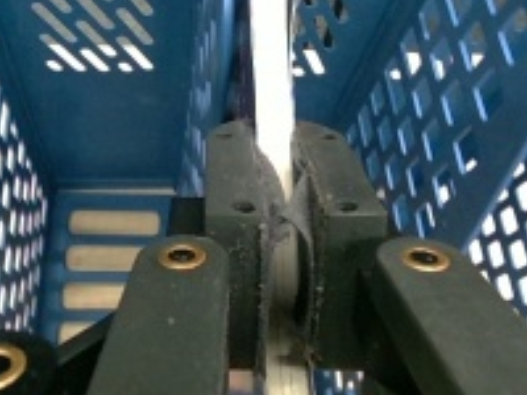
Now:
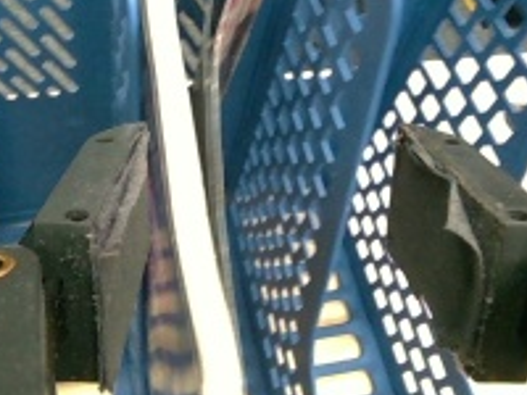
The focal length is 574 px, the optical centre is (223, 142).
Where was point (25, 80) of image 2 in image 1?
[96, 53]
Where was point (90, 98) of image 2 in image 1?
[166, 78]
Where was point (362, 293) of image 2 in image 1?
hidden
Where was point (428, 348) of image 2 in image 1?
out of view
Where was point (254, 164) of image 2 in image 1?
hidden
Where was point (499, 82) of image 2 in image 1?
out of view
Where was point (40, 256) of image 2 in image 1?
on the gripper
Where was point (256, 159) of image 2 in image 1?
hidden
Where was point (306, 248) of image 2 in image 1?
hidden
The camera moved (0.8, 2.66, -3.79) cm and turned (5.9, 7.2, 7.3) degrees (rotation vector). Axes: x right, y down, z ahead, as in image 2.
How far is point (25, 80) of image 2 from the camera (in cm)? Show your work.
Same point in image 1: (96, 53)
Lens distortion: small
Corrected for the turn = (96, 53) rotated by (-5.9, -7.2, -7.3) degrees = (13, 132)
Parallax in y = 132 - 80 = 52 px
Pixels from centre = 132 - 142 = -10 px
Depth = (focal length * move down - pixels from centre * move ahead) / parallax = (574 * 2.66 - (-10) * (-3.79)) / 52 = (1526.84 - 37.9) / 52 = 1488.94 / 52 = 28.6 cm
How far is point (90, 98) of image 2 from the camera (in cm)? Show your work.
Same point in image 1: (166, 78)
Lens distortion: small
Corrected for the turn = (166, 78) rotated by (-5.9, -7.2, -7.3) degrees = (88, 149)
Parallax in y = 149 - 98 = 51 px
Pixels from centre = 149 - 142 = 7 px
Depth = (focal length * move down - pixels from centre * move ahead) / parallax = (574 * 2.66 - 7 * (-3.79)) / 51 = (1526.84 - (-26.53)) / 51 = 1553.37 / 51 = 30.5 cm
